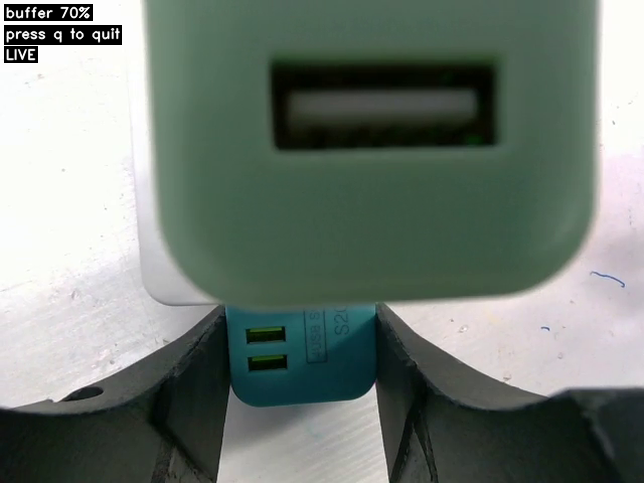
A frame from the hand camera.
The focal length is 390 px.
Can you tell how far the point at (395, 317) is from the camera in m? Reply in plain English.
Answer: Roughly 0.125 meters from the viewpoint.
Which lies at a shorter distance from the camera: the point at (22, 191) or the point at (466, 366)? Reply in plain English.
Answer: The point at (466, 366) is in front.
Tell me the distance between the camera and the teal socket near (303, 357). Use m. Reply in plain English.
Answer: I'd say 0.127 meters.
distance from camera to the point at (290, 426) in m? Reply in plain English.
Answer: Somewhere near 0.162 meters.
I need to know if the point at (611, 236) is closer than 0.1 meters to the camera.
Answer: No.
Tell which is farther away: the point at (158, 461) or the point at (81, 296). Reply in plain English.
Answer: The point at (81, 296) is farther.
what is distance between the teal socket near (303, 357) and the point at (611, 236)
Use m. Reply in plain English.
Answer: 0.173 meters or so.
